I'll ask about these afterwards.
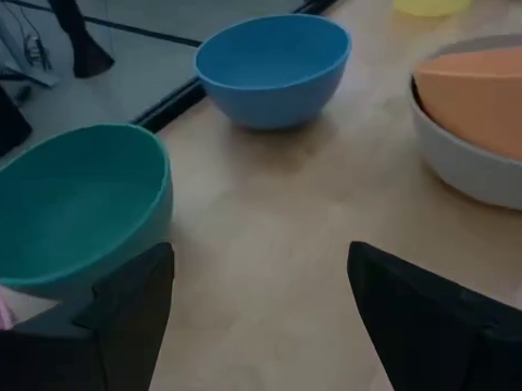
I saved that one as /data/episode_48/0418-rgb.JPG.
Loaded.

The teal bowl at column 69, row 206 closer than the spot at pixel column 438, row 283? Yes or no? no
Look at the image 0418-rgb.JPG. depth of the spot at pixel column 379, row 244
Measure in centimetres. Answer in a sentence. From the look of it, the spot at pixel column 379, row 244 is 27.1 centimetres from the camera.
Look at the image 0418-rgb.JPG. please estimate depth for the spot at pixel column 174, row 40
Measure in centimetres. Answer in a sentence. The spot at pixel column 174, row 40 lies at roughly 232.4 centimetres from the camera.
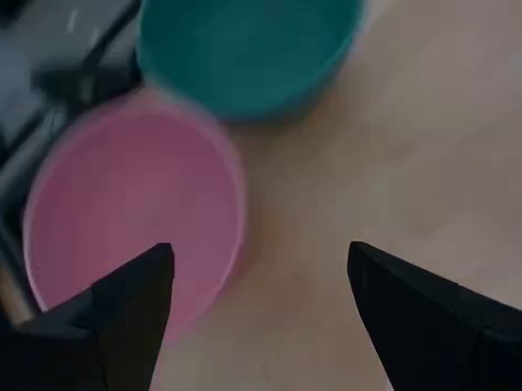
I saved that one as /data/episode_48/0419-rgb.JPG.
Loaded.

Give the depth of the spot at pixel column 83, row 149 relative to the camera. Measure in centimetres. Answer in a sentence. The camera is separated from the spot at pixel column 83, row 149 by 24.8 centimetres.
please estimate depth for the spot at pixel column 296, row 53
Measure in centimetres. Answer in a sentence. The spot at pixel column 296, row 53 is at a depth of 28.8 centimetres.
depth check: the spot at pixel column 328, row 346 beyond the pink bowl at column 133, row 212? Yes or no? no
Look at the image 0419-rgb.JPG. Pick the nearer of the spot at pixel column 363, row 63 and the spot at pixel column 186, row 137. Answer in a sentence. In the comparison between the spot at pixel column 363, row 63 and the spot at pixel column 186, row 137, the closer to the camera is the spot at pixel column 186, row 137.
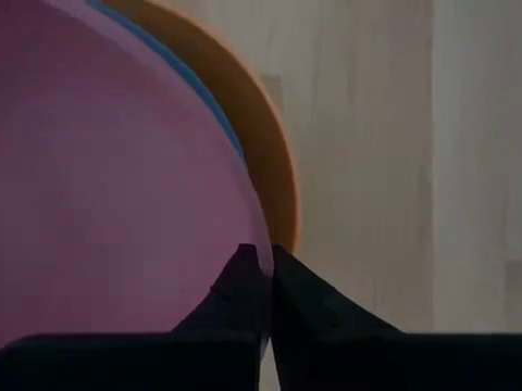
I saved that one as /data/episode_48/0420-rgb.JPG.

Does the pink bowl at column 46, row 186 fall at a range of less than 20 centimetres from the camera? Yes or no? yes
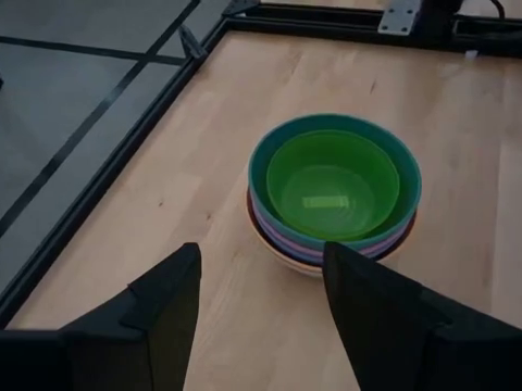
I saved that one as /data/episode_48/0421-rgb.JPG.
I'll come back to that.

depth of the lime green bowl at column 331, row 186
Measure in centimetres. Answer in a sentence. The camera sees the lime green bowl at column 331, row 186 at a depth of 36.9 centimetres.
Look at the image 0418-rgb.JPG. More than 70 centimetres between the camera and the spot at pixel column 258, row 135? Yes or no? no
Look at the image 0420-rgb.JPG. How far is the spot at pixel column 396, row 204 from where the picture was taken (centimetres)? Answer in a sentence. Along the camera's viewing axis, the spot at pixel column 396, row 204 is 20.1 centimetres out.
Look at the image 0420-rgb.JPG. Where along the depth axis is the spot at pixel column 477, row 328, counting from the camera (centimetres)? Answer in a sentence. Measured from the camera, the spot at pixel column 477, row 328 is 20.7 centimetres away.
